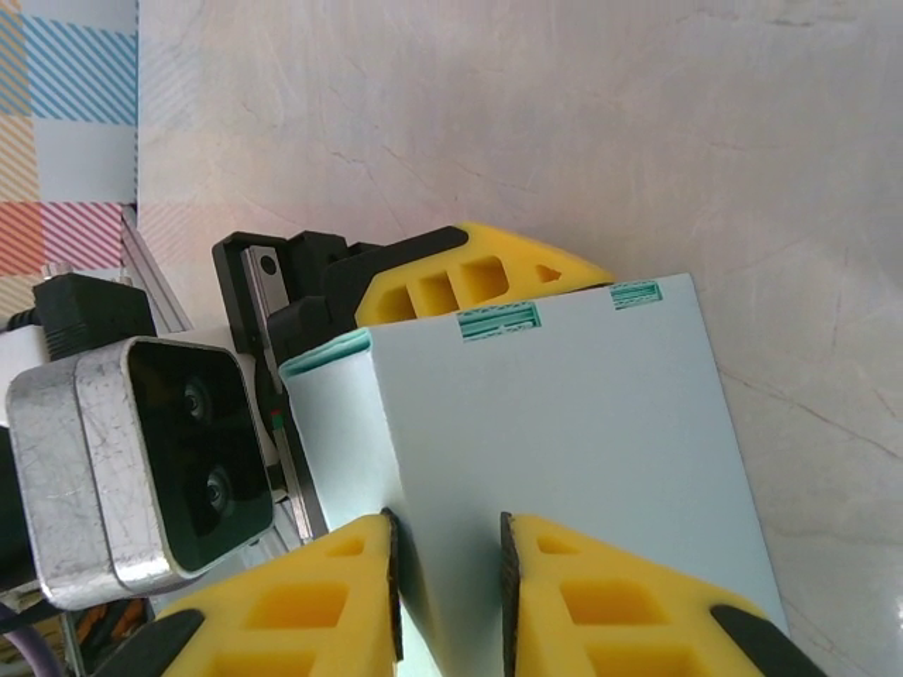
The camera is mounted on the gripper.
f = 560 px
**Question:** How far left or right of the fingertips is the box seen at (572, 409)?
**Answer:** 2.3 cm right.

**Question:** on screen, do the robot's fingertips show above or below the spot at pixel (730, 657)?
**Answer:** Above.

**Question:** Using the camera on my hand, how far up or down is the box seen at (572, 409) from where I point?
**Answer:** 1.3 cm up.

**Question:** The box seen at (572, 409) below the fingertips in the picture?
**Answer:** No.

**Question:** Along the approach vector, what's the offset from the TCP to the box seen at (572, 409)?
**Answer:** 2.3 cm.

